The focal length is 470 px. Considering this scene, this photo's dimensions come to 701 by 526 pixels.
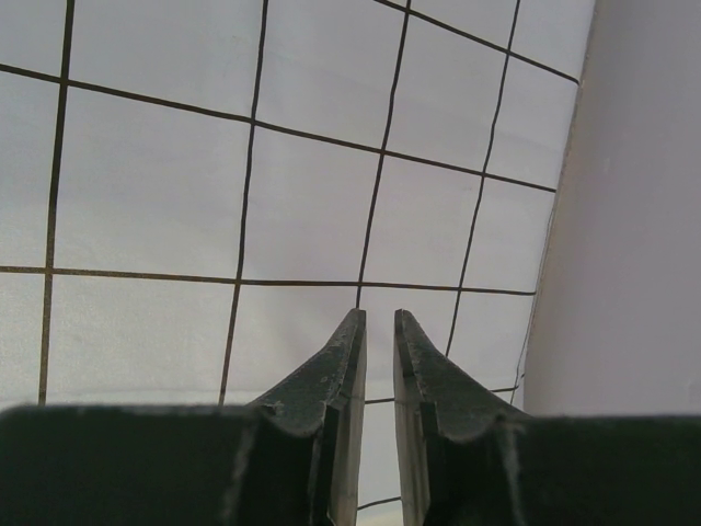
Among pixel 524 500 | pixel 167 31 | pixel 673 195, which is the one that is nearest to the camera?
pixel 524 500

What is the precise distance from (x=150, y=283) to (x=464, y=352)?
22.1 centimetres

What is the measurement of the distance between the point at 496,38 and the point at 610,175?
0.157 m

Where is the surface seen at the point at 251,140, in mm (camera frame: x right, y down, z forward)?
(-51, -63, 248)

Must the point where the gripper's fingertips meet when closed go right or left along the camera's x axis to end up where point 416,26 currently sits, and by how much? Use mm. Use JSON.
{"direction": "right", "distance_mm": 30}

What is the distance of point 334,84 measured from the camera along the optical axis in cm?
26.1

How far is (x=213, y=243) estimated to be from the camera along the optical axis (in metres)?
0.249

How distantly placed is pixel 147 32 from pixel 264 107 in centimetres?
6.0

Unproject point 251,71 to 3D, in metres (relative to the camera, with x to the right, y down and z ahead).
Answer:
(-0.049, -0.096, 0.241)

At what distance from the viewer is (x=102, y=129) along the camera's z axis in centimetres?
21.8

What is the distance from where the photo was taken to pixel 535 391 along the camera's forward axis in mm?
417

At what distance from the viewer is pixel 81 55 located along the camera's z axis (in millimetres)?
210

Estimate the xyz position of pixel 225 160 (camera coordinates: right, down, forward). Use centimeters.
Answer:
(-6.3, -5.2, 24.4)

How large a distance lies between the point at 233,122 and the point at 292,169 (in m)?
0.039

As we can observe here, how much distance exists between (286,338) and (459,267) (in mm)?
130

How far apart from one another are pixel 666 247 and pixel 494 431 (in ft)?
1.239

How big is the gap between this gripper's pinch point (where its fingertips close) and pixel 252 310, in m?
0.133

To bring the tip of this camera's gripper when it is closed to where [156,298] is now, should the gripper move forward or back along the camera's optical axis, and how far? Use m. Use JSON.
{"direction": "forward", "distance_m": 0.093}

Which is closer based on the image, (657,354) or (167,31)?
(167,31)

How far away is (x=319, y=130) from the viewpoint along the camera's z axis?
26.3cm

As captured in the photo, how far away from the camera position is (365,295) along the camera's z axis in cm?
29.8

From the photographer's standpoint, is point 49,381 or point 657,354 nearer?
point 49,381

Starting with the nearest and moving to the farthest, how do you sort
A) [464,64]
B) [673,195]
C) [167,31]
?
[167,31], [464,64], [673,195]

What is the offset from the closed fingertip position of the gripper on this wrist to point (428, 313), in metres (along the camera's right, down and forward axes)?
(0.045, 0.018, 0.176)

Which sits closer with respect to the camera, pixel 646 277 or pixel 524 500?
pixel 524 500

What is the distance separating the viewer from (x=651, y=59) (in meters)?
0.344

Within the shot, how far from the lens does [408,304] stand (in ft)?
1.033
